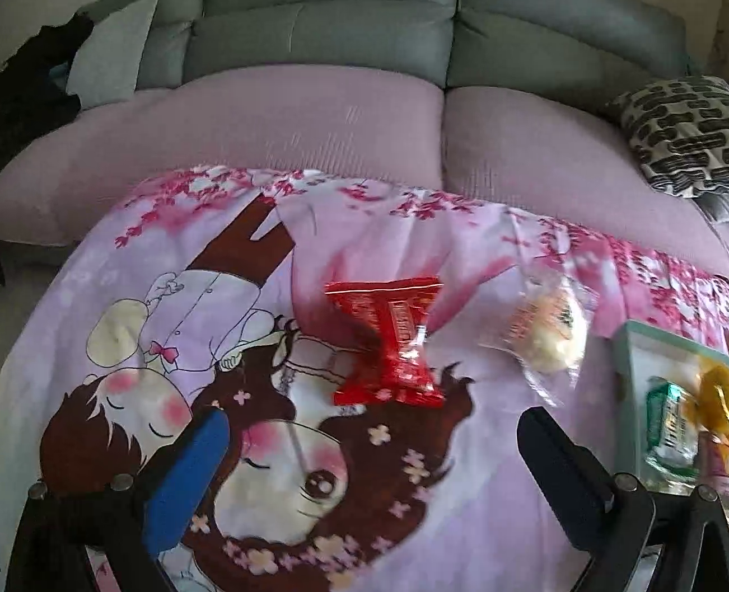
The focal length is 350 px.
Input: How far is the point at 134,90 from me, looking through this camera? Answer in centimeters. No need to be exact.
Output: 76 centimeters
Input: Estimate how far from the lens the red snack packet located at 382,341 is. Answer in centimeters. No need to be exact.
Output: 19 centimeters
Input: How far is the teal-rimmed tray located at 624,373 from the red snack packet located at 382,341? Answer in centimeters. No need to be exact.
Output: 20 centimeters
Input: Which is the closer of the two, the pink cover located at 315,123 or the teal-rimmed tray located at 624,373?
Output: the teal-rimmed tray
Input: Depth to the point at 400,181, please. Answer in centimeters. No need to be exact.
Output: 42 centimeters
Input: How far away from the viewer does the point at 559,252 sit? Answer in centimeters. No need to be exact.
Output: 31 centimeters
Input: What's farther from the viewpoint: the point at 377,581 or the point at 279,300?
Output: the point at 279,300
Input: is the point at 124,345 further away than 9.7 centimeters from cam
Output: yes
